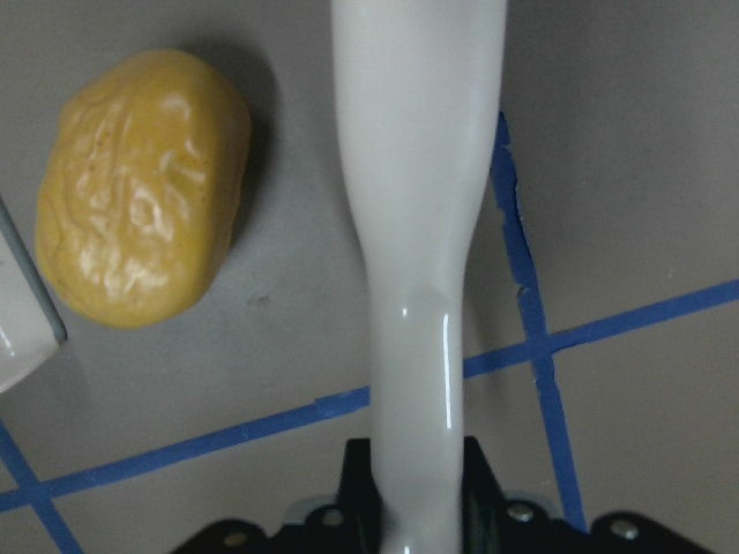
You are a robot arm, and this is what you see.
Compute the depth of the spot at pixel column 47, row 87 in camera coordinates.
Depth: 18.8 cm.
Please tell me the depth of the spot at pixel column 629, row 498 as seen from the camera.
Approximately 26.7 cm.
Find the distance between the spot at pixel column 480, row 234 and the camera.
21.7 cm from the camera.
